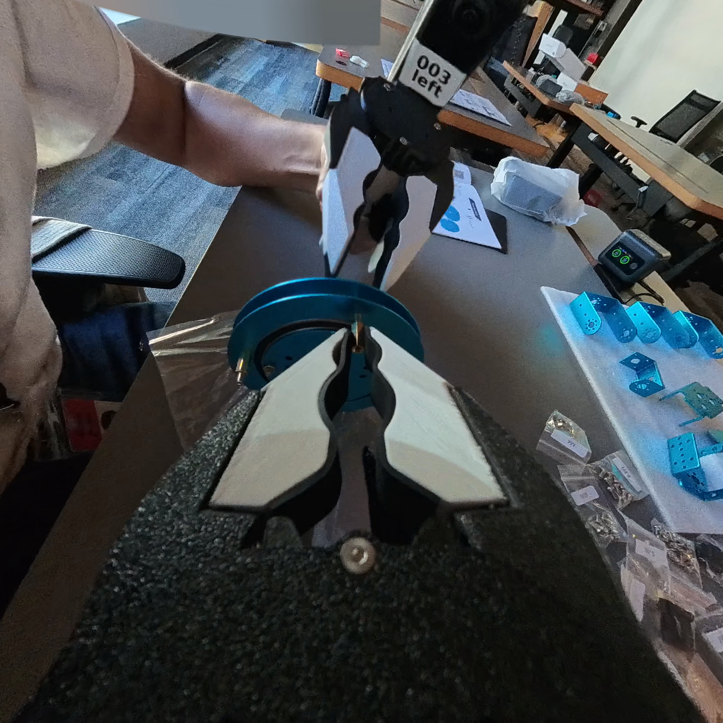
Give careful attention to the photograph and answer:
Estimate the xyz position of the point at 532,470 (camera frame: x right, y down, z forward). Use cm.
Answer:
(4.0, 2.5, 7.0)

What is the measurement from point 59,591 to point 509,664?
0.700 ft

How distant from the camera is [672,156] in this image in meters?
1.526

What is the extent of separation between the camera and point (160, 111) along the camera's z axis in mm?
311

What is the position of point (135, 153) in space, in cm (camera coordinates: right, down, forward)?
(-124.0, -114.1, 166.3)

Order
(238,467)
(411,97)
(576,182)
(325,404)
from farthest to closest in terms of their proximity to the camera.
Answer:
(576,182) > (411,97) > (325,404) > (238,467)

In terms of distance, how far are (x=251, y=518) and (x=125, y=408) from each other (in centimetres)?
19.9

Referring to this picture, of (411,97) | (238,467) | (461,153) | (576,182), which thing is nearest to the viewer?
(238,467)

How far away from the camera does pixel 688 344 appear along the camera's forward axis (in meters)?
0.414

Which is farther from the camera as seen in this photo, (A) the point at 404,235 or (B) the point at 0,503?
(B) the point at 0,503

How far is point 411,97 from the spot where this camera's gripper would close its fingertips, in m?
0.187

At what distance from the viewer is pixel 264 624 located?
1.72 inches

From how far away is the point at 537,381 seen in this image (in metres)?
0.325

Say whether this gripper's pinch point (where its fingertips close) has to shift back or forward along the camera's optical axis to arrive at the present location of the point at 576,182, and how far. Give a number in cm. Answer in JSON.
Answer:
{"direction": "forward", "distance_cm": 41.4}

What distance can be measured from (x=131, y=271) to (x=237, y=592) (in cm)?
48.9

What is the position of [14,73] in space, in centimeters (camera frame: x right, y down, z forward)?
(-22.2, -18.4, 19.4)

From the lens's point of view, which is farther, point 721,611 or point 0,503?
point 0,503

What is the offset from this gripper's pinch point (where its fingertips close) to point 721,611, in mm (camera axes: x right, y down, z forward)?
(268, 201, 73)

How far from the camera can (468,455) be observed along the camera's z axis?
7.4 centimetres

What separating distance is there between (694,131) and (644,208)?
429.7cm

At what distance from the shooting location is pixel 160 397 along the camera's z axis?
0.707ft

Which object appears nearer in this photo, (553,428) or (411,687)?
(411,687)

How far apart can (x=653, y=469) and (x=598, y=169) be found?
2465mm

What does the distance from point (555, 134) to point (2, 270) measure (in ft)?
10.280

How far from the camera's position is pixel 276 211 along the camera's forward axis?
0.385 meters

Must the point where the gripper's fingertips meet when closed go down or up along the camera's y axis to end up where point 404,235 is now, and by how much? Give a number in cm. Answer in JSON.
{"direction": "up", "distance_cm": 6.2}

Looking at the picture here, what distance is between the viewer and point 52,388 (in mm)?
294
